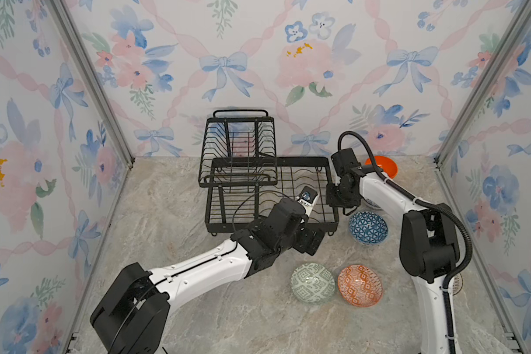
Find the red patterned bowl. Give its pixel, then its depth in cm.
(360, 286), 90.4 cm
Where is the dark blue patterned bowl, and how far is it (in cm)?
(367, 228), 102.2 cm
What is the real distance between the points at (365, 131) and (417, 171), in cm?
24.4
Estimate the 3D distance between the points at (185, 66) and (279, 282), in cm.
69.4
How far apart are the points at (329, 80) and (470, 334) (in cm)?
80.5
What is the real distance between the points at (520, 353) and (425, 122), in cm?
72.6
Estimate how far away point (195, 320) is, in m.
0.864
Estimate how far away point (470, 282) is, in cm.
92.6
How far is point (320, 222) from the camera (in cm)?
102.9
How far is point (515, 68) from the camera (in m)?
0.899
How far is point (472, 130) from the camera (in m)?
1.087
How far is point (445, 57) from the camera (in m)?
0.950
